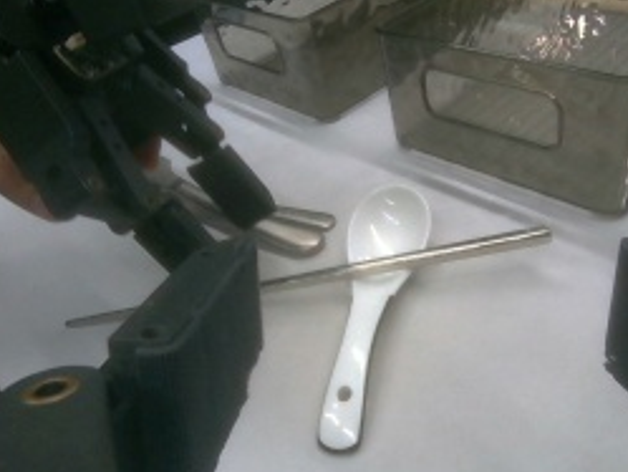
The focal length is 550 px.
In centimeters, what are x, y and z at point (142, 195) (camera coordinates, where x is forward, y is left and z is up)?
(21.3, 6.2, 1.5)

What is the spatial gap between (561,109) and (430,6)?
0.13 metres

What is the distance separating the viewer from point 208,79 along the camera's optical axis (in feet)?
1.62

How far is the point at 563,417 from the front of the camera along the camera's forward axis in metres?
0.19

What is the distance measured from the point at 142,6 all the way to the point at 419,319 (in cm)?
16.4

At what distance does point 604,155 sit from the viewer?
0.775 ft

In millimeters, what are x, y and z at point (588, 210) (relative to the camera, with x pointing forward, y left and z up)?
(263, -140, 13)

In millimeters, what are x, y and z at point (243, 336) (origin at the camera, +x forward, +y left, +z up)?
(88, 11, -16)

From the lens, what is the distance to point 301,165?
0.36 meters

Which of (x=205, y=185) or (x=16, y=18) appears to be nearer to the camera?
(x=16, y=18)

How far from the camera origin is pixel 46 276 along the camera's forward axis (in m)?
0.33

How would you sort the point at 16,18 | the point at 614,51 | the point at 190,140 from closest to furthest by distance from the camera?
1. the point at 16,18
2. the point at 190,140
3. the point at 614,51

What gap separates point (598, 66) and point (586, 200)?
0.16m

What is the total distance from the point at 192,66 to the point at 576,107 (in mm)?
385

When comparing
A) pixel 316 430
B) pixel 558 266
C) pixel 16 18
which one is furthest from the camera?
pixel 558 266

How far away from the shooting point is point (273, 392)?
0.23 metres

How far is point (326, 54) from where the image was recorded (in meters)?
0.36

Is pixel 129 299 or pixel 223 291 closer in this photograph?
pixel 223 291

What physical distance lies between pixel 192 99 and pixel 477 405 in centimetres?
18.7

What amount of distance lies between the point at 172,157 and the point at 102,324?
151 mm

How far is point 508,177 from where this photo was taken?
0.29 metres

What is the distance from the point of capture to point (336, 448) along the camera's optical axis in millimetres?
200

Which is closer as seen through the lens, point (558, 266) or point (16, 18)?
point (16, 18)
